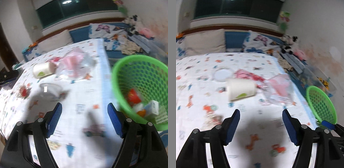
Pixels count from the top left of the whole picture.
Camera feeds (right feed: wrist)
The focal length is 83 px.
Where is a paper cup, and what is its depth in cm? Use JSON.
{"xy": [241, 88], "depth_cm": 23.1}
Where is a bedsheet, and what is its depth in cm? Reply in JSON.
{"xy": [193, 95], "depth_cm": 22.0}
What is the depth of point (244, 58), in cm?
46.1
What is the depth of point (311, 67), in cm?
91.1
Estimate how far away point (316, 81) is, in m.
0.71
